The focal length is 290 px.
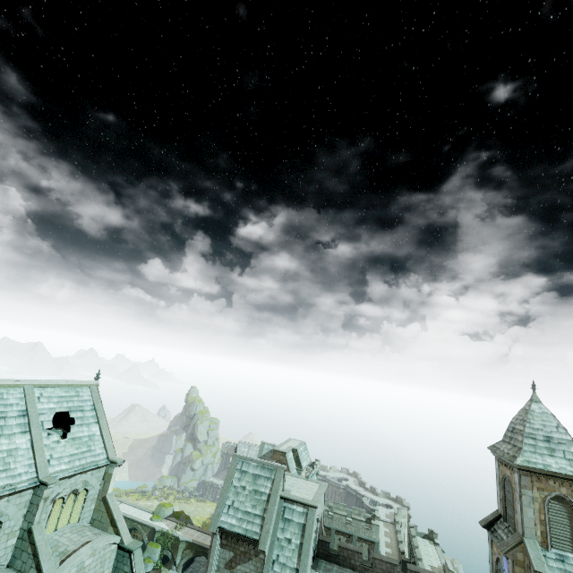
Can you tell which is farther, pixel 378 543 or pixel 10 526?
pixel 378 543

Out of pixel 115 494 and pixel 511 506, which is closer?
pixel 511 506

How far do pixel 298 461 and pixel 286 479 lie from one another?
63.5 feet

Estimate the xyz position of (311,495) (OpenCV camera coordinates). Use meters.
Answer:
(2.42, 20.56, 28.17)

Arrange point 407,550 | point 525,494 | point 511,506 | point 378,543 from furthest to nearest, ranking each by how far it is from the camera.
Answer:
point 407,550 > point 378,543 > point 511,506 > point 525,494

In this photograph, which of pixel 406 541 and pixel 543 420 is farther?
pixel 406 541

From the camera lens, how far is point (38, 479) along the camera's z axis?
1973 centimetres

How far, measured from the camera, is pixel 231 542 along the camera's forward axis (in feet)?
83.0

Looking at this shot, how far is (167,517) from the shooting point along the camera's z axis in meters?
54.7

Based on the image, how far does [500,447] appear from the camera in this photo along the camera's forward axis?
25828 millimetres

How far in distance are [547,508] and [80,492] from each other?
3584 centimetres

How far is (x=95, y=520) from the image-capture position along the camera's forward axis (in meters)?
23.8

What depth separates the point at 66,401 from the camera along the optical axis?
82.3 feet

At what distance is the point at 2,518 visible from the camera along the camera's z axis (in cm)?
1809

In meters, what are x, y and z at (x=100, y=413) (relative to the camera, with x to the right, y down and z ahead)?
(-17.57, 11.98, 27.09)

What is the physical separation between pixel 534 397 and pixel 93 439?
1528 inches

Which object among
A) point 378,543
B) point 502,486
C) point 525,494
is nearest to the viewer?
point 525,494

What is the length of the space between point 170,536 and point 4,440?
44.7 m

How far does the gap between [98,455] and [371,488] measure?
70.2m

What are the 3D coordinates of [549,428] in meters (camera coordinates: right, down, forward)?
(21.37, 11.54, 23.30)

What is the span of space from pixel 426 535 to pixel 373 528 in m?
8.98

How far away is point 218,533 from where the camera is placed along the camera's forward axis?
1002 inches

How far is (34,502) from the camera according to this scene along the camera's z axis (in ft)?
63.5
